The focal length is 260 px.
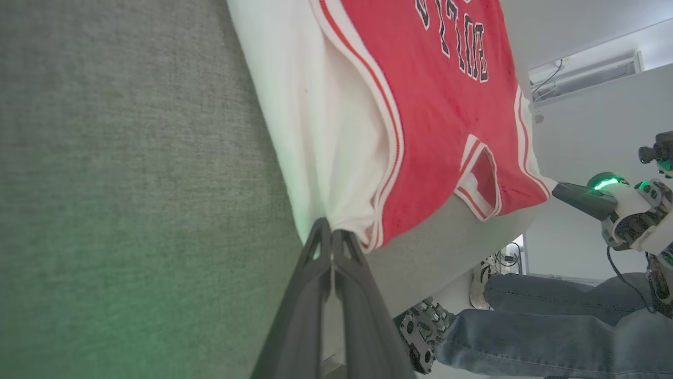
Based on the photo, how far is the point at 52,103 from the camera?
0.072 metres

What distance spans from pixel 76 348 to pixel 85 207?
45 mm

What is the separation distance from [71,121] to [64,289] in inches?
2.03

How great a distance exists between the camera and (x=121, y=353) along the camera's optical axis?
0.084 m

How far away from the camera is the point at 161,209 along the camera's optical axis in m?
0.091

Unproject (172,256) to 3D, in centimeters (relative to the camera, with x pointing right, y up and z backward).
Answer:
(-6.1, -2.0, -9.4)

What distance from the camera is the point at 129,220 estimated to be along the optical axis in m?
0.085

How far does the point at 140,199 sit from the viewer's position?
0.087 m

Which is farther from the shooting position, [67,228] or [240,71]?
[240,71]

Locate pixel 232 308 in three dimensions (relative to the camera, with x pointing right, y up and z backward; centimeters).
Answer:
(-4.5, -4.6, -11.0)

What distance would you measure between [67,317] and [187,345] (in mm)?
40

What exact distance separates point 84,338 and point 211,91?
0.315 feet

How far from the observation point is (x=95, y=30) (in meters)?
0.077

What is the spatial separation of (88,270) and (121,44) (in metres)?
0.075

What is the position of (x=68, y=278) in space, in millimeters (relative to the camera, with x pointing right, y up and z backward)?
(-83, -24, -75)

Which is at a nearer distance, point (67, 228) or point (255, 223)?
point (67, 228)

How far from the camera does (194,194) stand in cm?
9.8

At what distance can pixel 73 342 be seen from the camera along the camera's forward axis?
0.076 meters

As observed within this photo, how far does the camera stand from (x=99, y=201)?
80mm

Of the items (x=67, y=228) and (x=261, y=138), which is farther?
(x=261, y=138)
